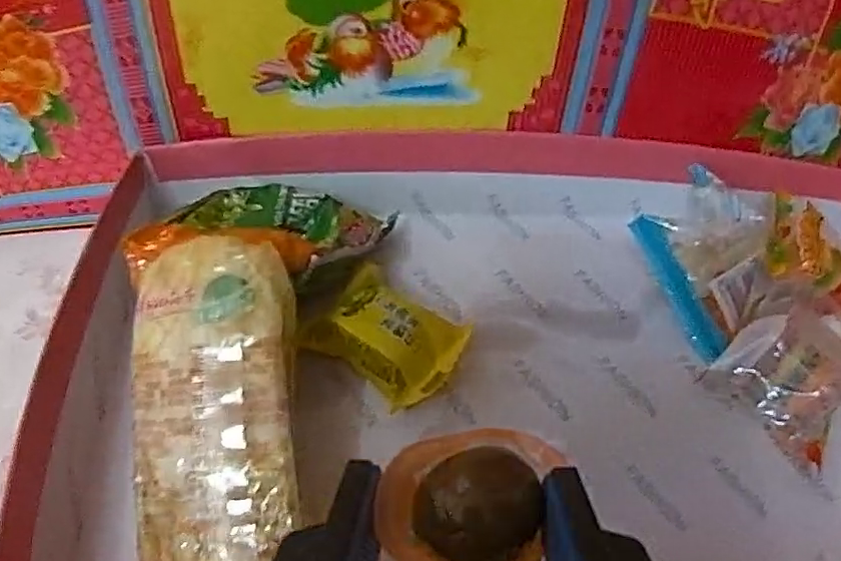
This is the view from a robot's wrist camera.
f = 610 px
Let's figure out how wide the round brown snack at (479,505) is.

2.4 cm.

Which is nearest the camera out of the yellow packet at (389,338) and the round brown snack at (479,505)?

The round brown snack.

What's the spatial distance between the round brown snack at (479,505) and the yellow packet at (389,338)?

5.9 cm.

